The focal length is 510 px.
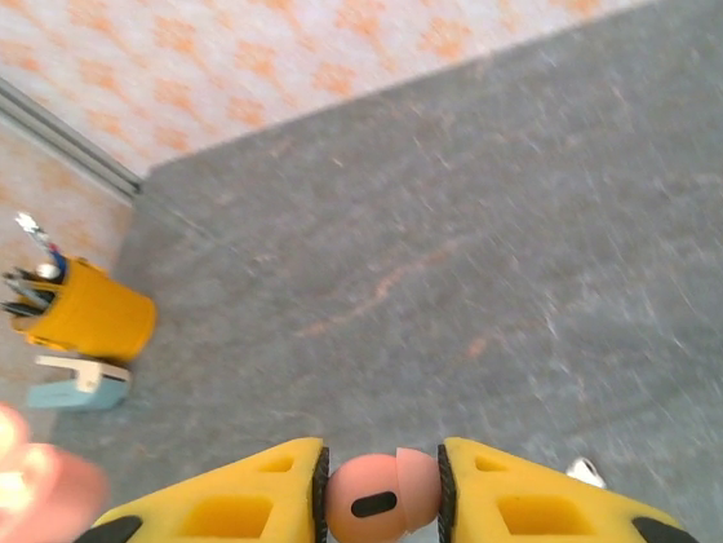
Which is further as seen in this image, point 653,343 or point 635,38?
point 635,38

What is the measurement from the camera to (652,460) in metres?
0.309

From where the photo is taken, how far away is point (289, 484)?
72 millimetres

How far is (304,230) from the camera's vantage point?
1.874 feet

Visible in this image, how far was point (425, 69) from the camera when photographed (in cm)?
58.7

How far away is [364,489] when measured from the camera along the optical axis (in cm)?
8.6

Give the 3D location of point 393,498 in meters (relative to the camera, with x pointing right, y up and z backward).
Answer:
(0.005, -0.039, -0.086)

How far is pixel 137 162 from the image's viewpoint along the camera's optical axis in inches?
32.34

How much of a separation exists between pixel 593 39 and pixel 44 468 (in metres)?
0.551

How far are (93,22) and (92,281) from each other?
300 mm

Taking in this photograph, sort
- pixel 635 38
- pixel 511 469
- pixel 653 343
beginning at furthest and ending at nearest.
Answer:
1. pixel 635 38
2. pixel 653 343
3. pixel 511 469

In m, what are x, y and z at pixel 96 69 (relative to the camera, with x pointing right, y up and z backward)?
(-0.339, 0.259, -0.657)

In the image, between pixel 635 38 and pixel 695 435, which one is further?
pixel 635 38

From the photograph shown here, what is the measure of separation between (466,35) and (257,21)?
0.760 feet

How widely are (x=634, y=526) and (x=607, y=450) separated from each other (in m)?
0.308

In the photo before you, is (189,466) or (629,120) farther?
(189,466)

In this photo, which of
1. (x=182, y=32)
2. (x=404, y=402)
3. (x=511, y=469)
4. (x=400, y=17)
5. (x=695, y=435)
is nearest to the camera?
(x=511, y=469)

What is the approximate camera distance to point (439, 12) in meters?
0.523

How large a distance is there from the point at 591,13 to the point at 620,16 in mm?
27

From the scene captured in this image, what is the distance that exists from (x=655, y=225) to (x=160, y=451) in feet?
1.667

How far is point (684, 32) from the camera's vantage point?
0.440 m

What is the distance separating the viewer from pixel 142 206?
0.780 meters

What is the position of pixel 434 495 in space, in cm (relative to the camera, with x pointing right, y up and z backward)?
(1.3, -3.9, -8.8)
